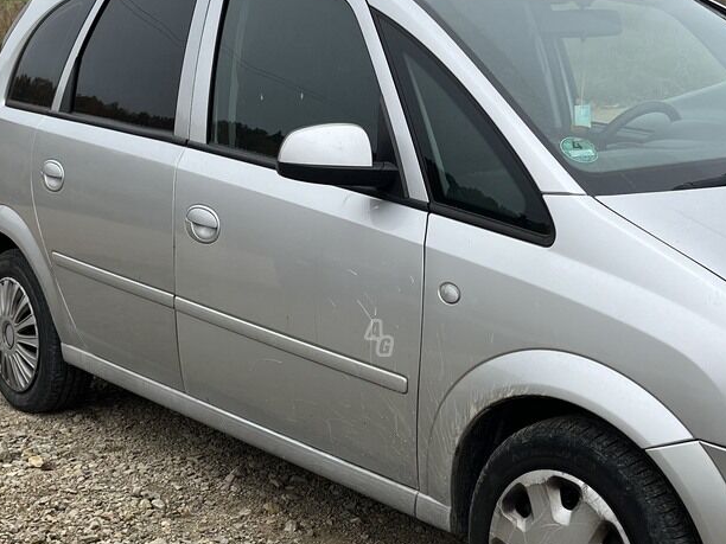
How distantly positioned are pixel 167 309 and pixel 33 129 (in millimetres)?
1152

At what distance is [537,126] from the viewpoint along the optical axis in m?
3.40

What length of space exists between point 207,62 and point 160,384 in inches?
44.4

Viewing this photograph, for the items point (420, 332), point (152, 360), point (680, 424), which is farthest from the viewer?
point (152, 360)

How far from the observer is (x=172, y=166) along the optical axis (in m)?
4.30

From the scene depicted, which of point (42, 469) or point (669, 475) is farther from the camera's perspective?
point (42, 469)

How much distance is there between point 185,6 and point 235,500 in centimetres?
174

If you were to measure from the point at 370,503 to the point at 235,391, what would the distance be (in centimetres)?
70

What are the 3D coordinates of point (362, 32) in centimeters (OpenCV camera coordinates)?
(0, -70, 382)

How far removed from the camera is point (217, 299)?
412 centimetres

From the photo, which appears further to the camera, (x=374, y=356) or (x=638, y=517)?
(x=374, y=356)

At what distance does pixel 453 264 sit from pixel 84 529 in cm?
177

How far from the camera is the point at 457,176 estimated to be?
348 centimetres

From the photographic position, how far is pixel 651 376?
2.91m

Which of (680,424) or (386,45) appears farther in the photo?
(386,45)

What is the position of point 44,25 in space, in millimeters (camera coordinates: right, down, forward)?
(-1284, -992, 5259)

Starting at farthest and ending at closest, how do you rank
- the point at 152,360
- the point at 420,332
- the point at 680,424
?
the point at 152,360 → the point at 420,332 → the point at 680,424

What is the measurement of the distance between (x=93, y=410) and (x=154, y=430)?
1.20ft

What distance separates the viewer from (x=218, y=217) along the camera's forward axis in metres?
4.08

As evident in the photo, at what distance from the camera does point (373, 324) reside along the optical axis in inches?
142

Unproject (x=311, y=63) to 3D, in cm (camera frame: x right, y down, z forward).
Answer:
(-16, -64, 397)

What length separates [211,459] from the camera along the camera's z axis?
4903 millimetres

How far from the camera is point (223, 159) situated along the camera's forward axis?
4.16 metres
